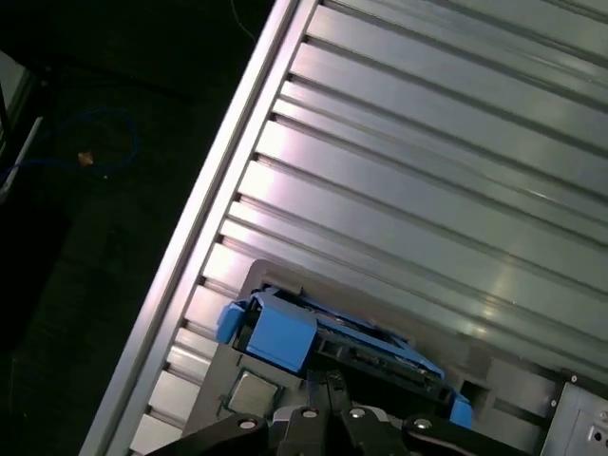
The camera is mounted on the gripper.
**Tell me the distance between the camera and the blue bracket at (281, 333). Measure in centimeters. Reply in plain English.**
The blue bracket at (281, 333) sits 16.7cm from the camera.

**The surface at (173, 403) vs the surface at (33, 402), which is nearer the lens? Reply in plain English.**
Of the surface at (173, 403) and the surface at (33, 402), the shallower in depth is the surface at (173, 403).

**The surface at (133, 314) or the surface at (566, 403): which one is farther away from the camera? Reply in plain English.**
Of the surface at (133, 314) and the surface at (566, 403), the one with the larger depth is the surface at (133, 314).

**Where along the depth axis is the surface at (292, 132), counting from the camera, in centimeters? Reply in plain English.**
Along the camera's viewing axis, the surface at (292, 132) is 33.6cm out.

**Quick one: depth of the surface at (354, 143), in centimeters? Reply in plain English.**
From the viewpoint of this photo, the surface at (354, 143) is 33.4cm away.

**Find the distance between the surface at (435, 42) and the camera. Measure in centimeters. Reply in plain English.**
The surface at (435, 42) lies at roughly 33.9cm from the camera.

